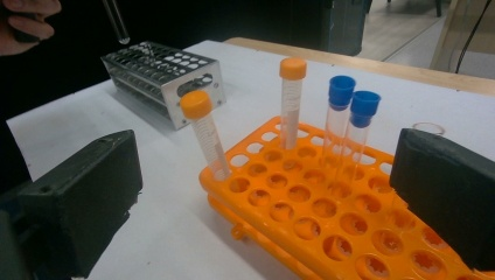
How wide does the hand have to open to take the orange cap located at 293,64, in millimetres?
19 millimetres.
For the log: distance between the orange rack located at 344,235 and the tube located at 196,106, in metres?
0.130 metres.
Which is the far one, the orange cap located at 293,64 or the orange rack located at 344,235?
The orange cap.
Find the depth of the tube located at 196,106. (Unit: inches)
6.7 inches.
